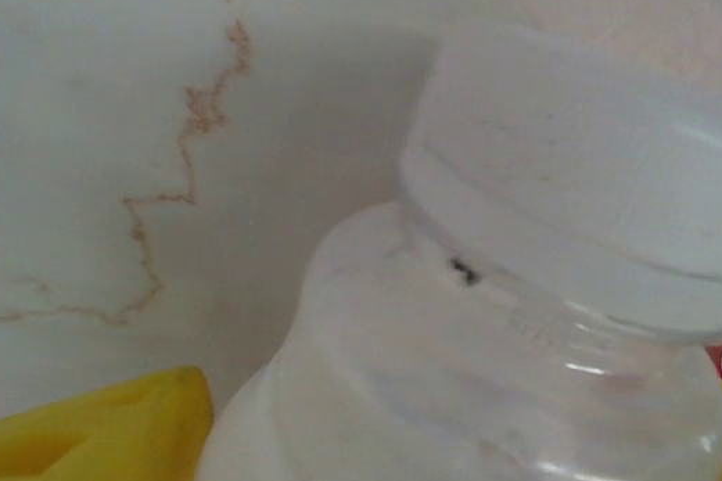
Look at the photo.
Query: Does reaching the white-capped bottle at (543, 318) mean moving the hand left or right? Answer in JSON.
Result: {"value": "right"}
